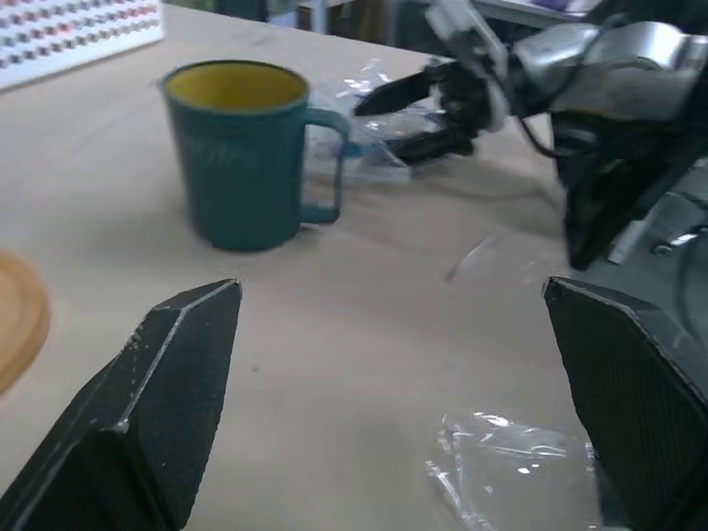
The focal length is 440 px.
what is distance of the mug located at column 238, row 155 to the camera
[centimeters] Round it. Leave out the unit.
24
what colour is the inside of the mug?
mustard yellow
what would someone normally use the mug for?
drinking hot drinks like coffee or tea
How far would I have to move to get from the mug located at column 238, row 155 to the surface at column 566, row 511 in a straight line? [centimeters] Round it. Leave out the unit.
23
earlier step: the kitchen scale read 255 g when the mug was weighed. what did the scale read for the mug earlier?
the scale read 255 g for the mug.
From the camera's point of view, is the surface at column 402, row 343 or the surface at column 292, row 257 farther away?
surface at column 292, row 257
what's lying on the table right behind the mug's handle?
some crinkled clear plastic packaging
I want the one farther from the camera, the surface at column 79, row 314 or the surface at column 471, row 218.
surface at column 471, row 218
